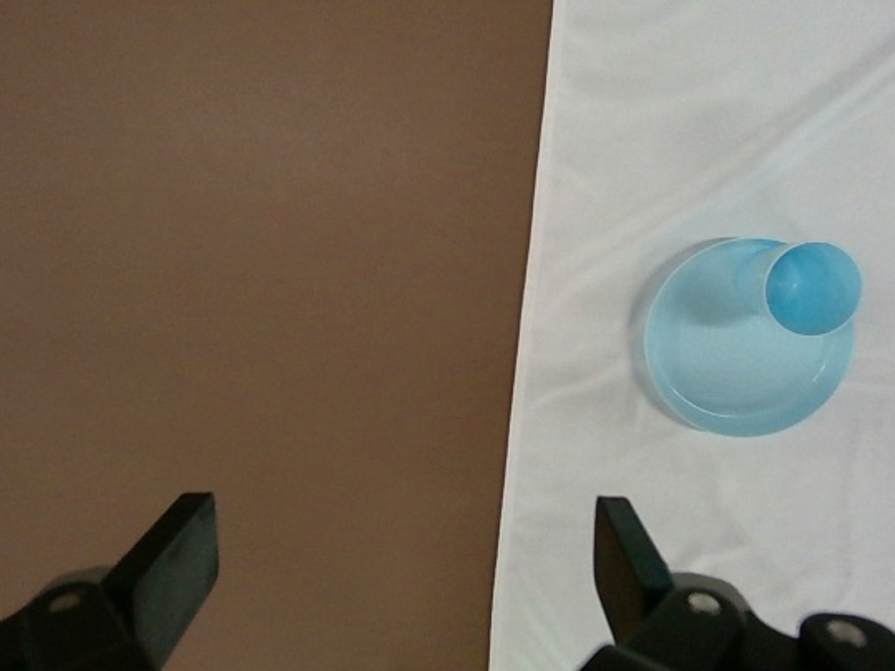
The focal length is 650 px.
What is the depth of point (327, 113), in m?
0.590
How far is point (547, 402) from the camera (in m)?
0.610
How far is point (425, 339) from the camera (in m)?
0.611
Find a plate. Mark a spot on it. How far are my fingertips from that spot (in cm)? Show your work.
Where the fingertips would meet: pixel (404, 532), depth ≈ 16.4 cm
Plate: pixel (729, 374), depth ≈ 59.1 cm
Forward = object depth - fingertip depth = 59.1 - 16.4 = 42.7 cm
Right of the fingertips ≈ 27.3 cm
Down from the fingertips ≈ 1.6 cm
Straight-line distance = √(forward² + right² + down²) = √(42.7² + 27.3² + 1.6²) = 50.7 cm
